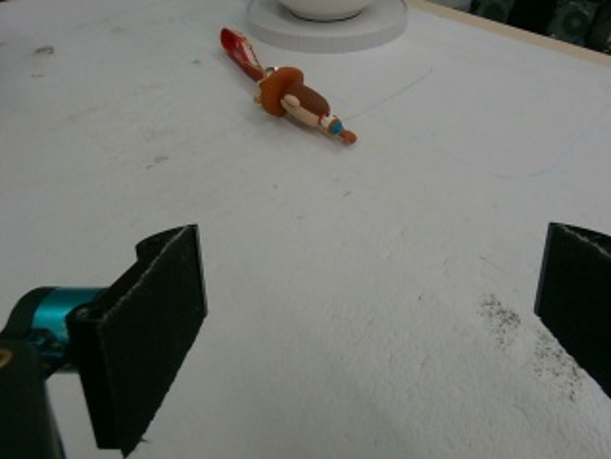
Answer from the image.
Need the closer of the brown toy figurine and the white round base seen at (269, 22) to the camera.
the brown toy figurine
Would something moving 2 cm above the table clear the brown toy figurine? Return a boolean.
false
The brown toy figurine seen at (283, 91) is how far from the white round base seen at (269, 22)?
15.6 cm
